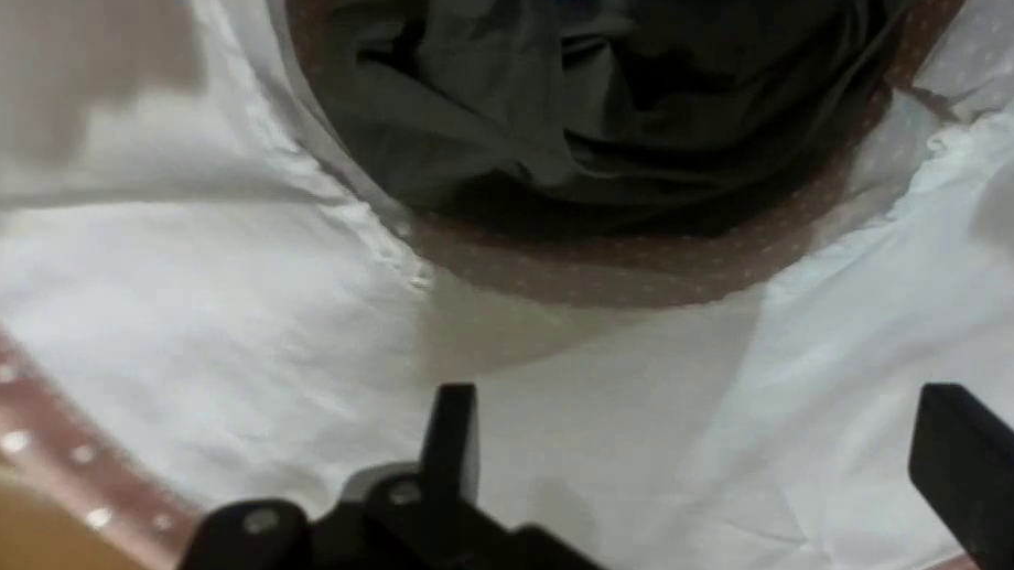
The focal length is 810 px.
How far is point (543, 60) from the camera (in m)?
0.37
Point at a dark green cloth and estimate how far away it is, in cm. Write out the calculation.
Position in the image: (629, 108)
Opposite edges: (314, 86), (874, 86)
Span in pixels = 874 - 314 = 560 px
Actual span ~ 27.7 cm
Distance = focal length * actual span / span in pixels = 810 * 27.7 / 560 = 40.1 cm
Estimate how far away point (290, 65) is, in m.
0.37
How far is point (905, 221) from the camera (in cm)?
32.4
